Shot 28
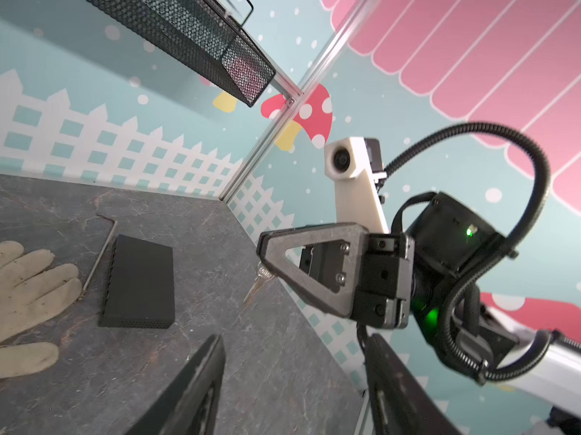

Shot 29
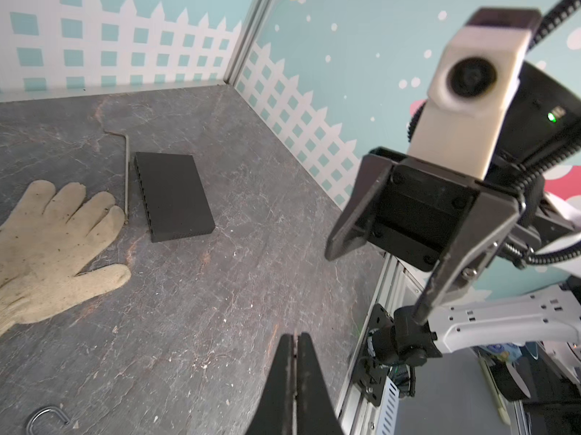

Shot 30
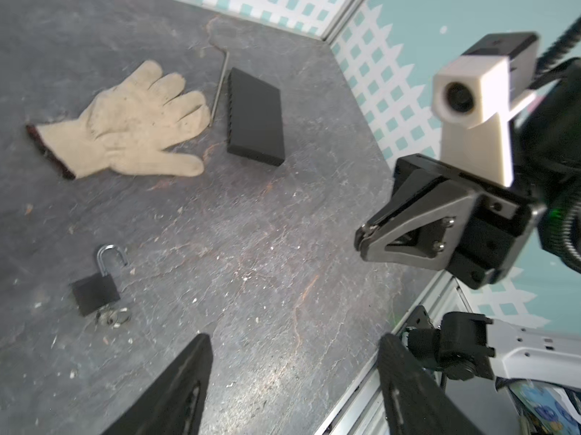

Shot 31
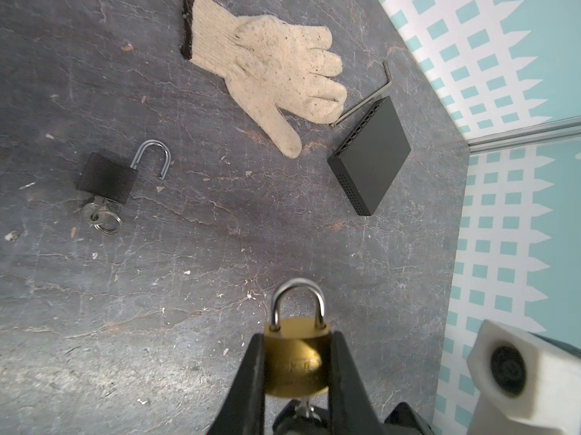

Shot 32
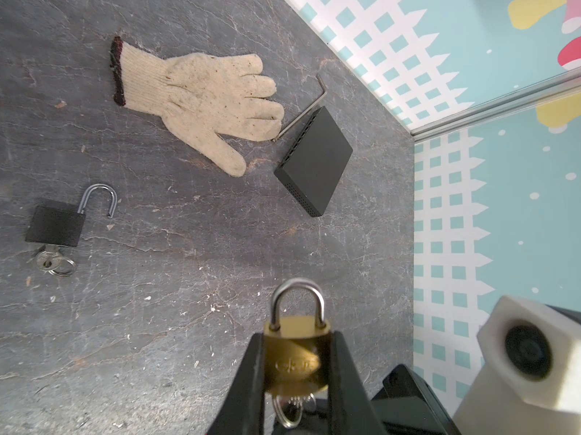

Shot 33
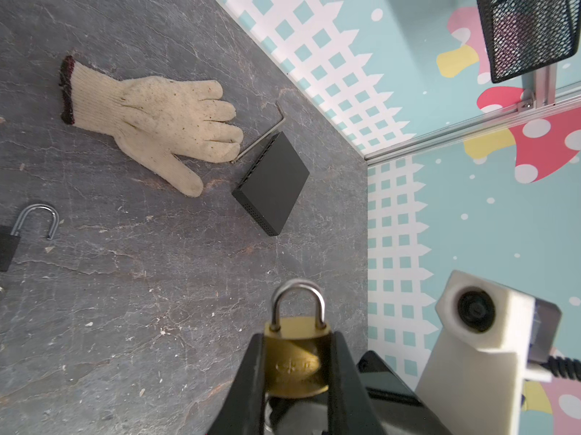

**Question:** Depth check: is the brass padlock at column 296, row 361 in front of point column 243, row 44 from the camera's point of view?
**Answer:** Yes.

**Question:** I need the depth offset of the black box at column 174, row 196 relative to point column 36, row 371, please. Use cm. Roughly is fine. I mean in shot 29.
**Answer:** 16

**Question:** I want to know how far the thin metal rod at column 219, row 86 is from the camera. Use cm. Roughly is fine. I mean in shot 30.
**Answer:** 43

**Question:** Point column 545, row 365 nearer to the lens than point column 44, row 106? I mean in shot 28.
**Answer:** Yes.

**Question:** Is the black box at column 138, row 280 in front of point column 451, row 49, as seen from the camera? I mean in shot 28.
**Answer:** Yes.

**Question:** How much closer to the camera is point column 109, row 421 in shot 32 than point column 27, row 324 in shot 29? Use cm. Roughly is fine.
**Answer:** 5

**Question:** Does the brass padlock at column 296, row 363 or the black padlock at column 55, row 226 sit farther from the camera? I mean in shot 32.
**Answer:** black padlock

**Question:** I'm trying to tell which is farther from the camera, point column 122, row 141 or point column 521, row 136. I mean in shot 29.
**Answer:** point column 122, row 141

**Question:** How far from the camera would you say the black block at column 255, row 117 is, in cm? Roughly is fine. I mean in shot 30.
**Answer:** 43

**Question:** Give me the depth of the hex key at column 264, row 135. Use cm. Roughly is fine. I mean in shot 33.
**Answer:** 45

